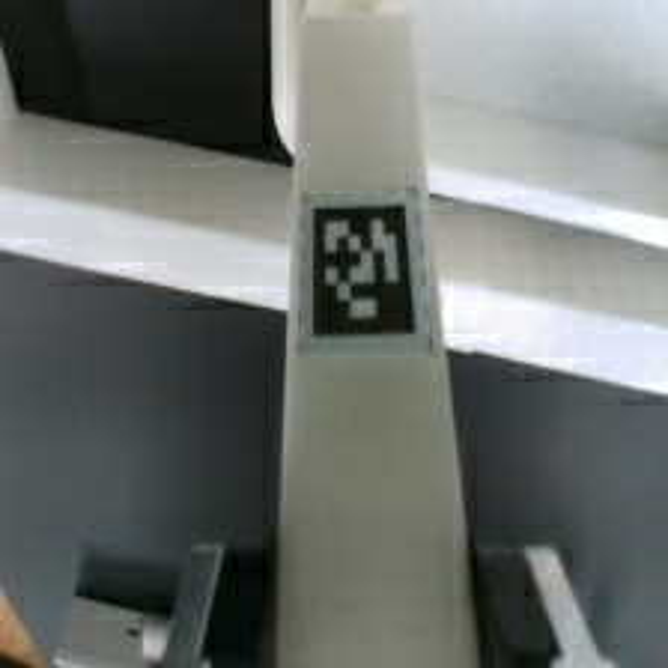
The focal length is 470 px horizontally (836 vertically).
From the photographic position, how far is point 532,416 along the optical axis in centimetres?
25.2

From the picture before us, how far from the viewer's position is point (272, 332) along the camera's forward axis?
0.251 metres

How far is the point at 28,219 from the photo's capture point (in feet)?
0.632

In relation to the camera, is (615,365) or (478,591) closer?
(478,591)

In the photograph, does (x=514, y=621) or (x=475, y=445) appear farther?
(x=475, y=445)

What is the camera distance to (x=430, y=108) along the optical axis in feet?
0.589

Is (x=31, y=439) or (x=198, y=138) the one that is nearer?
(x=198, y=138)

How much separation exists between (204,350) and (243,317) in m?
0.030

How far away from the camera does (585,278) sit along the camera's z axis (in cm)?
18.7

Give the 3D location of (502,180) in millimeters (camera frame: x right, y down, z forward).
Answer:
(57, -29, 163)

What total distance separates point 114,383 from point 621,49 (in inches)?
10.71

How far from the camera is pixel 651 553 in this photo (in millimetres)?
290

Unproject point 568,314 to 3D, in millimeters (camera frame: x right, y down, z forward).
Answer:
(88, -3, 182)

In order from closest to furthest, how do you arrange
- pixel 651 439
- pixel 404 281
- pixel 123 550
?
pixel 404 281, pixel 651 439, pixel 123 550

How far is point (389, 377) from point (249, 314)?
0.564ft

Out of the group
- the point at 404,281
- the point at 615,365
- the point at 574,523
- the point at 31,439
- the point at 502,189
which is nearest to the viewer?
the point at 404,281

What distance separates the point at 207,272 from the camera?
19.4 centimetres

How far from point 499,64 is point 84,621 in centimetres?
41.4

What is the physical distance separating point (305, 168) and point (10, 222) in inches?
6.23

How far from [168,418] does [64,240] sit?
11.1cm

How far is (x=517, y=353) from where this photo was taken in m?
0.193

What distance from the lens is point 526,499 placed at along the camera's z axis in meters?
0.282

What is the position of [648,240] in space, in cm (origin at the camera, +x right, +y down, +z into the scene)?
(10.7, -1.7, 16.2)
